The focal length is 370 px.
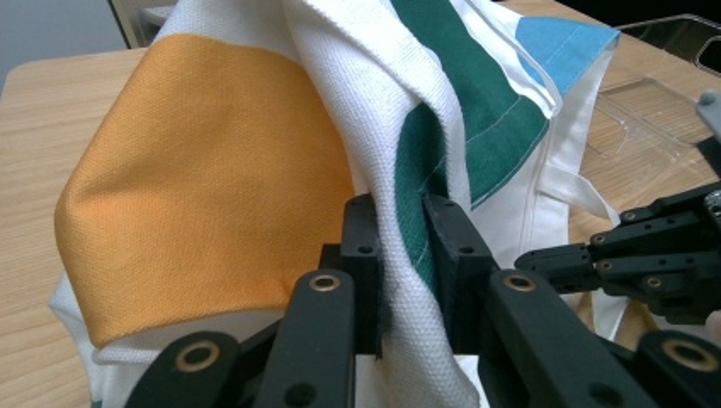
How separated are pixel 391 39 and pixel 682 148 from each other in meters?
0.419

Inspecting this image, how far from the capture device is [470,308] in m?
0.077

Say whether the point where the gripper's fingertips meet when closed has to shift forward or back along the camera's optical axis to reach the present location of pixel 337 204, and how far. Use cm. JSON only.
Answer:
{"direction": "forward", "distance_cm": 3.5}

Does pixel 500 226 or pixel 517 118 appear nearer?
pixel 517 118

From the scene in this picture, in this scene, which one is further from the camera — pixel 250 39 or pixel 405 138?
pixel 250 39

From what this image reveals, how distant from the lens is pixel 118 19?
3.843ft

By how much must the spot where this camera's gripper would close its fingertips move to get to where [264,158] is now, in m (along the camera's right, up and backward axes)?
(-0.045, 0.024, -0.020)

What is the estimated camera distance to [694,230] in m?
0.185

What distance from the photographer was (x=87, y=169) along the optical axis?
0.100m

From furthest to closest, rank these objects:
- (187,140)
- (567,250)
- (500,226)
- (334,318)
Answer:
1. (500,226)
2. (567,250)
3. (187,140)
4. (334,318)

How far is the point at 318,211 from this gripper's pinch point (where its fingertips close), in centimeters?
4.2

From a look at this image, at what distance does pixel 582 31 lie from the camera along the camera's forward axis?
0.262 m

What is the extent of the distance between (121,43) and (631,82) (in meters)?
1.409

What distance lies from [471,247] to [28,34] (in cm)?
151.8

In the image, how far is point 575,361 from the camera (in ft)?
0.168

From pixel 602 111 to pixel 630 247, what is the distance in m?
0.273

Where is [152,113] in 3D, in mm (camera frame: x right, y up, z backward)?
(-58, 25, -101)

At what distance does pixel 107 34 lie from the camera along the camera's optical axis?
1175mm

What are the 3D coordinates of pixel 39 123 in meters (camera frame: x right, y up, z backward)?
(-0.290, 0.073, -0.331)

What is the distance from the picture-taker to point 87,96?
1.196 feet

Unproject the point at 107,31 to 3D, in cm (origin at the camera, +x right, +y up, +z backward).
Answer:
(-80.9, 55.3, -116.9)

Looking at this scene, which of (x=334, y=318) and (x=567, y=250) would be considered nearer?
(x=334, y=318)

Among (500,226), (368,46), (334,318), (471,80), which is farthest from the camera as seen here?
(500,226)

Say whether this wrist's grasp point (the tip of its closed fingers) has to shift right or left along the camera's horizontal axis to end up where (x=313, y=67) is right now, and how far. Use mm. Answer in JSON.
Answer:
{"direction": "left", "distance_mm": 21}

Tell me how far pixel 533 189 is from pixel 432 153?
0.704 feet

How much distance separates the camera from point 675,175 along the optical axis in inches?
13.25

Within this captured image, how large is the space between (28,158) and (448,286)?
36.8cm
